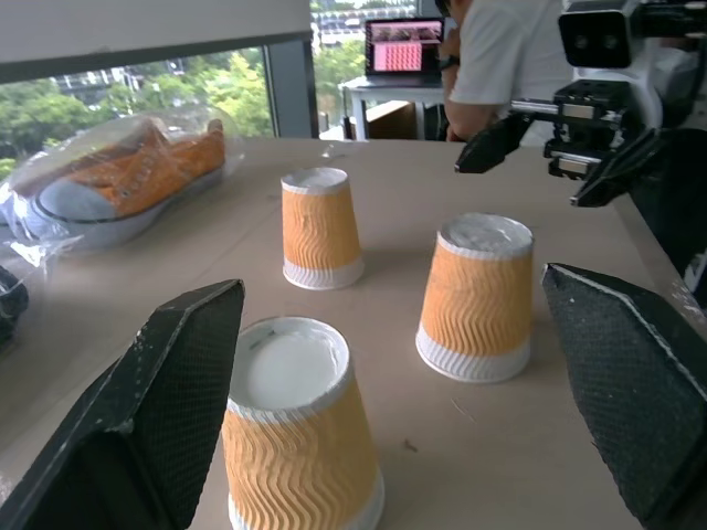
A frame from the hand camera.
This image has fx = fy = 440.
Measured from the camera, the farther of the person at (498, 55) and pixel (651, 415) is the person at (498, 55).
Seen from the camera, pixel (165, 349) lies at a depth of 6.5 centimetres.
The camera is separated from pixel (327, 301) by 34.3 centimetres.
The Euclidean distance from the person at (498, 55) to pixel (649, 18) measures 75.4 centimetres.
